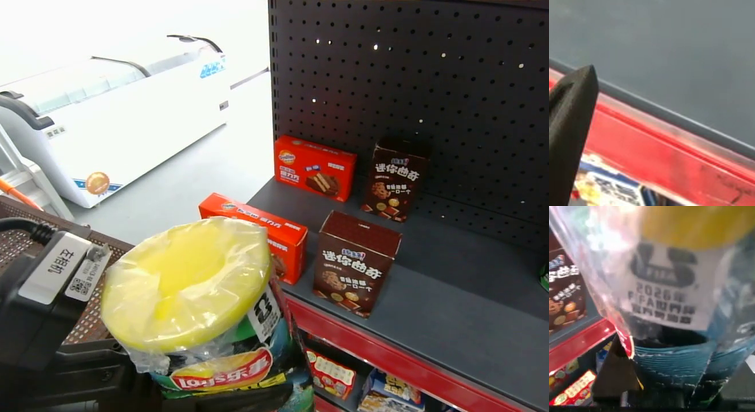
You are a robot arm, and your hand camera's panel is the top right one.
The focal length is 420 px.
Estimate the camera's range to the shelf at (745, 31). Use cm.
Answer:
27.5cm.
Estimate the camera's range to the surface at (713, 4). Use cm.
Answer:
29.5cm.
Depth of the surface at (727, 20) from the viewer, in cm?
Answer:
28.3cm.
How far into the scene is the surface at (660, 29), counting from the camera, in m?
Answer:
0.286m.
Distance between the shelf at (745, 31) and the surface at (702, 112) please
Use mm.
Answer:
72mm.
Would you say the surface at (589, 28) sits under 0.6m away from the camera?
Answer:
Yep.
